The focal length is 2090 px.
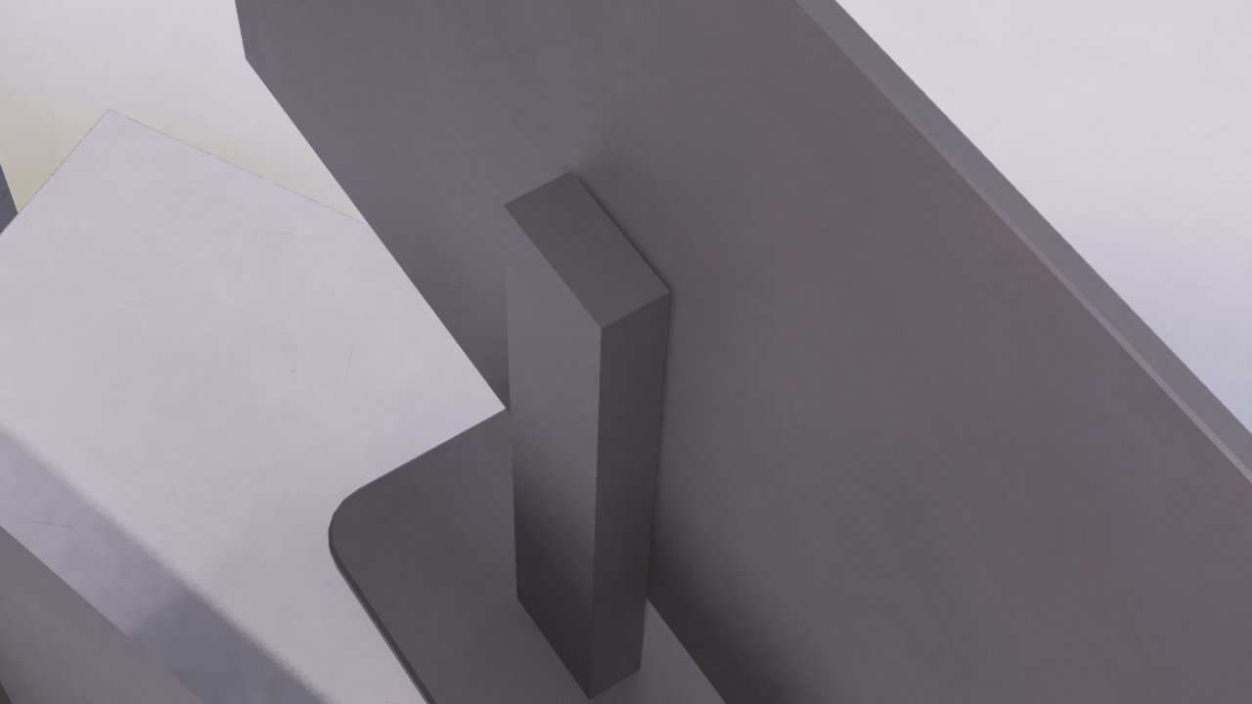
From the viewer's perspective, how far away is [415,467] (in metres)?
0.91

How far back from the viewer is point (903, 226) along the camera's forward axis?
0.49 metres

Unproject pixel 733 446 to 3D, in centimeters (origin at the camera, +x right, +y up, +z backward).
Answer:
(3.3, -2.9, -65.1)

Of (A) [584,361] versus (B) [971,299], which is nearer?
(B) [971,299]

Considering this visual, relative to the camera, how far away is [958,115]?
182.6 cm

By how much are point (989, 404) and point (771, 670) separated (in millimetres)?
249

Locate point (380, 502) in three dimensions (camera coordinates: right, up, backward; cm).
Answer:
(-10.5, -6.4, -89.6)

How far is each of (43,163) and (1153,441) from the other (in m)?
1.47

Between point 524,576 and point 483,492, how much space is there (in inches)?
2.63

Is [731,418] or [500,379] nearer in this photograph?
[731,418]

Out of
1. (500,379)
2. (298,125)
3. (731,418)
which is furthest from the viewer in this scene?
(298,125)

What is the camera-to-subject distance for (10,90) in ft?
5.95

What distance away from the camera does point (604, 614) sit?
791mm

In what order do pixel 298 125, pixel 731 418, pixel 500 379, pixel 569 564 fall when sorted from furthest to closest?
pixel 298 125
pixel 500 379
pixel 569 564
pixel 731 418

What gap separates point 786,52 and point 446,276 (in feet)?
1.17

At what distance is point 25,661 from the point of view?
71.9 centimetres

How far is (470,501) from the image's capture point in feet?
2.94

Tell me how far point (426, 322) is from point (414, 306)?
0.035 ft

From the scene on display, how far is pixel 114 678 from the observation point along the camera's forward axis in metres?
0.63

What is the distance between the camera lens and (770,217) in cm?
54.9

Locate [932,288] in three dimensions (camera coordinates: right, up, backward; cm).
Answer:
(7.2, 1.5, -49.1)

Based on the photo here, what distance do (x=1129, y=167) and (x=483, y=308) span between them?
111.0 centimetres
